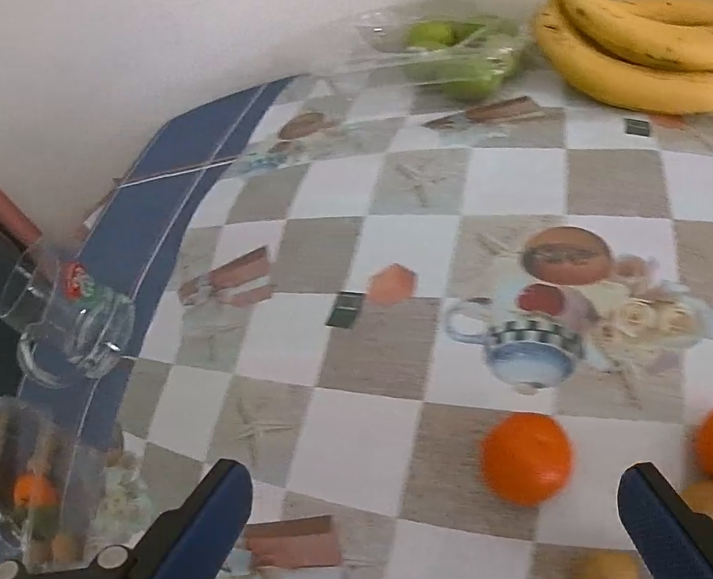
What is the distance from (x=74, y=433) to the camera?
1.075 feet

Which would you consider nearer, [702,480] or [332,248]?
[702,480]

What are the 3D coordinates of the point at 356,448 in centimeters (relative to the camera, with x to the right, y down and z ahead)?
(-0.1, 8.1, 21.9)

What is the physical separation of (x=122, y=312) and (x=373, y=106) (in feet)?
0.959

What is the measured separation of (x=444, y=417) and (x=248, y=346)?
0.465 feet

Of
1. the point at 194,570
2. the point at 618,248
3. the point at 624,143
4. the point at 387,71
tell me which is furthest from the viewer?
the point at 387,71

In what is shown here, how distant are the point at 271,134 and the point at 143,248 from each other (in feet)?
0.571

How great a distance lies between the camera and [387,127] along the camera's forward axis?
35.6cm

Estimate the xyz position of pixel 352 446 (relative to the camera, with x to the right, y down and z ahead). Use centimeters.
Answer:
(-0.4, 8.1, 22.0)

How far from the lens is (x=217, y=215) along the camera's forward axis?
372mm

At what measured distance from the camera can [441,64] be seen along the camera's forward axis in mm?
308

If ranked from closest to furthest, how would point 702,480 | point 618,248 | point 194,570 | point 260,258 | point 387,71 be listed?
point 194,570
point 702,480
point 618,248
point 260,258
point 387,71

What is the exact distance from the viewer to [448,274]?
0.829 ft

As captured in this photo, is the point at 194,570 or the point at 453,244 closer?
the point at 194,570

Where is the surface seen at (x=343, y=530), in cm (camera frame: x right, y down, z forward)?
(-1.0, 11.8, 19.7)

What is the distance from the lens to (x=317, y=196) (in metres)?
0.331

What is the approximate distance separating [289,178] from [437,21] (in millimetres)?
216

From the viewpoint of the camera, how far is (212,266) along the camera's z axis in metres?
0.346

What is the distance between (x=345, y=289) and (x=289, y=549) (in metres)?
0.157

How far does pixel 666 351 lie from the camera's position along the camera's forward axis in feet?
0.578

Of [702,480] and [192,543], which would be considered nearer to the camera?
[192,543]

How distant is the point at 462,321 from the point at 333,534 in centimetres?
13.2

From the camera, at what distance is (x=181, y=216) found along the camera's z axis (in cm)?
42.2
